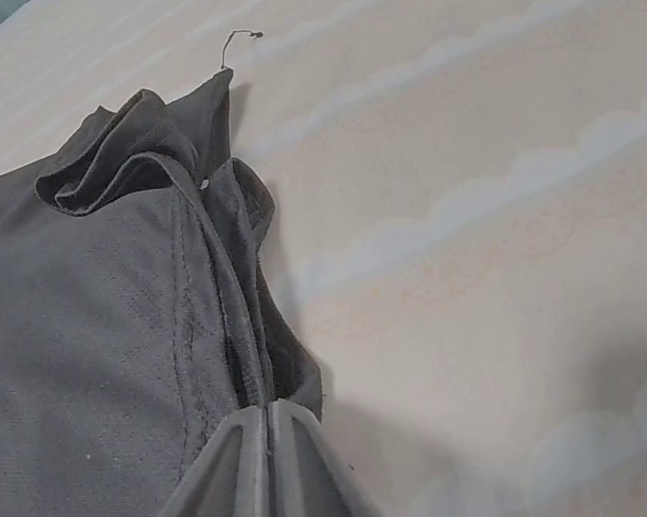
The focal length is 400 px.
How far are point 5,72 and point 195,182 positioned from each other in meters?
0.62

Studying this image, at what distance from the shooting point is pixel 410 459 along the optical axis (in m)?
0.10

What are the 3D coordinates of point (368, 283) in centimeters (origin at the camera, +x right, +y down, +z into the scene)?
(1.4, 0.8, 12.7)

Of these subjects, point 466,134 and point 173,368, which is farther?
point 466,134

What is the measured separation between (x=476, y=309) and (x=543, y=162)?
0.181ft

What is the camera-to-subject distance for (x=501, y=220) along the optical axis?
12.1 centimetres

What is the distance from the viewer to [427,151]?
0.468 ft

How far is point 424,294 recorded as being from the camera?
12.0 centimetres

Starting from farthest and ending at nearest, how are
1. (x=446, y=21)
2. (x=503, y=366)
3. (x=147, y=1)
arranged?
(x=147, y=1) > (x=446, y=21) > (x=503, y=366)

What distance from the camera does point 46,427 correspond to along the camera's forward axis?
0.11 m

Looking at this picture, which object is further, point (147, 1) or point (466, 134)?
point (147, 1)

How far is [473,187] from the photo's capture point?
0.13m

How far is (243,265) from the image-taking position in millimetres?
127

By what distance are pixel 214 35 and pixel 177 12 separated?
3.71 inches

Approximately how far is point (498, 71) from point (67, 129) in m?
0.29

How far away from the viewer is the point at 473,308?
113 mm

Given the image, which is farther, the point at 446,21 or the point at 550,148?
the point at 446,21

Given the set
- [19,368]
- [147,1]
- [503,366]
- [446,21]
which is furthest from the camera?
[147,1]

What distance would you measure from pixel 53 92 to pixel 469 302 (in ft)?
1.33

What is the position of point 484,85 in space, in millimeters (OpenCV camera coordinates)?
(66, -66, 148)

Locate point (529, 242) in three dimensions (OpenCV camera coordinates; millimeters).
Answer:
(61, -3, 115)

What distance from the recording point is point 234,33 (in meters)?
0.24

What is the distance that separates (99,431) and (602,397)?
0.14 meters
